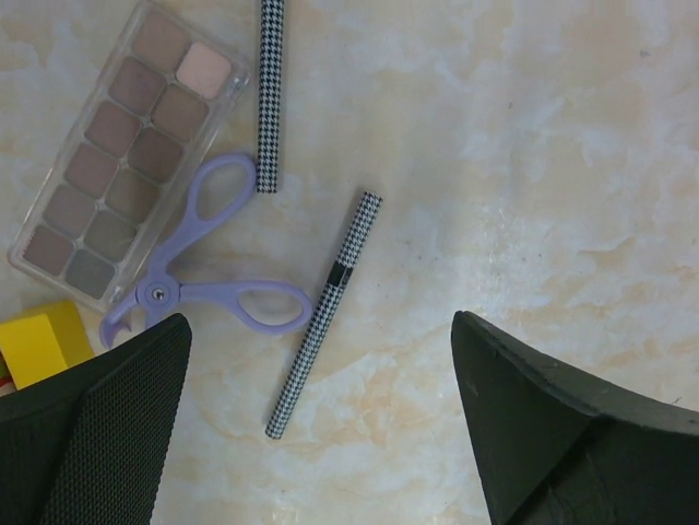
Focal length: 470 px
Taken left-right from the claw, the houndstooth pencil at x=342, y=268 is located 1 cm right.
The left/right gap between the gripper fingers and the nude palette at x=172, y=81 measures 6 cm left.
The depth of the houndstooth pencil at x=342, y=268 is 22 cm.
